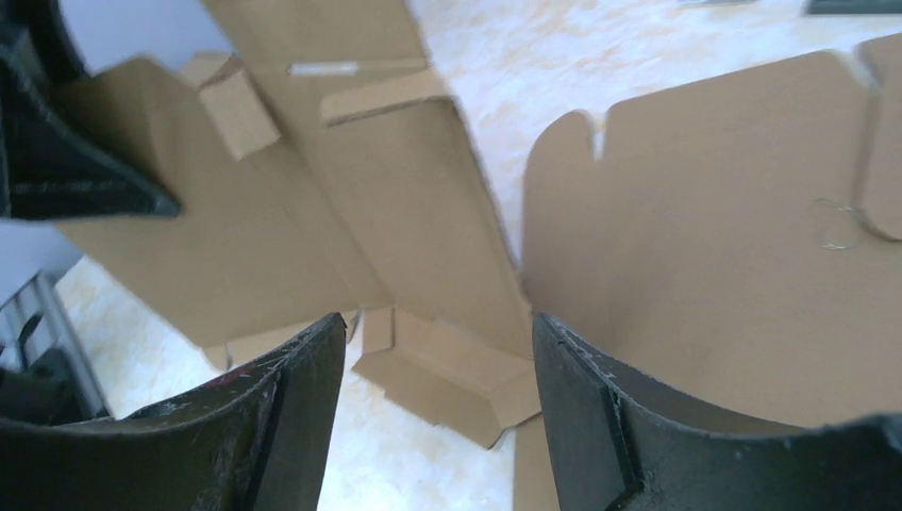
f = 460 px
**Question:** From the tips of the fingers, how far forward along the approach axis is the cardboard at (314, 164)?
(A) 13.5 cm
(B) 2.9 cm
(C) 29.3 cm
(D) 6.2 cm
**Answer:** (A)

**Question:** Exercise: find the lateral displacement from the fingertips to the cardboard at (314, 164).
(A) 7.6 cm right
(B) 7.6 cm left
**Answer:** (B)

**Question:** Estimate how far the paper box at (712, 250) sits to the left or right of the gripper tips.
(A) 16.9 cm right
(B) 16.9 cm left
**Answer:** (A)

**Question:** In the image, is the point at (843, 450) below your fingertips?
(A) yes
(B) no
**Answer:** (A)

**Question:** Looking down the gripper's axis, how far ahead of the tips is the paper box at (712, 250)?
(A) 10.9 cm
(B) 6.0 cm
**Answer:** (A)

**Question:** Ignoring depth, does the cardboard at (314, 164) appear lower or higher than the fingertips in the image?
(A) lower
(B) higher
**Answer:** (B)

